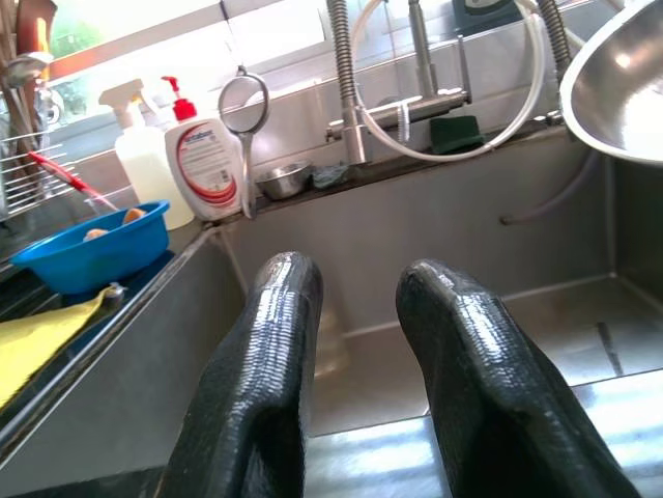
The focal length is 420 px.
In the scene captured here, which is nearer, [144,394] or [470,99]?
[144,394]

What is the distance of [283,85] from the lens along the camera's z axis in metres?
0.60

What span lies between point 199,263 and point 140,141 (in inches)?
7.66

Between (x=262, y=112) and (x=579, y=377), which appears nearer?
(x=579, y=377)

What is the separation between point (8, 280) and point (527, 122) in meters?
0.69

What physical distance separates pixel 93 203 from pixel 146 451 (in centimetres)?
38.6

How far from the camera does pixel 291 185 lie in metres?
0.55

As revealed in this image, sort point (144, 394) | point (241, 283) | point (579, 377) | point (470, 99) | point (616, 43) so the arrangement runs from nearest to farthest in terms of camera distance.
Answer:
1. point (616, 43)
2. point (144, 394)
3. point (579, 377)
4. point (470, 99)
5. point (241, 283)

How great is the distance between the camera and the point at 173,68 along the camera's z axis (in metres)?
0.57

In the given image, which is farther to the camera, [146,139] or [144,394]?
[146,139]

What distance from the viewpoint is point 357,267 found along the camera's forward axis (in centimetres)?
57.8

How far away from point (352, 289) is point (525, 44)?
0.38 meters

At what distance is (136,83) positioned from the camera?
53.7 centimetres

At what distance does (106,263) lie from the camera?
0.41m

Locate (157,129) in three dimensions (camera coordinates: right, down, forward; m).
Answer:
(-0.231, -0.154, 0.542)

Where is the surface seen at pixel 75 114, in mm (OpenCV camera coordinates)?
(-390, -199, 623)

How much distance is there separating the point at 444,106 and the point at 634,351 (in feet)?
1.14

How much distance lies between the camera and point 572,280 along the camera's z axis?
571 millimetres

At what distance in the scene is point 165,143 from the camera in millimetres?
532

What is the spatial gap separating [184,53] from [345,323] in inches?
17.25

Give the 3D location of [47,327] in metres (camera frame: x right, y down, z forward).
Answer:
(-0.247, 0.069, 0.356)

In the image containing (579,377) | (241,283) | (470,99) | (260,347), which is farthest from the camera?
(241,283)

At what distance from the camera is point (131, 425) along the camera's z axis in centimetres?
30.8
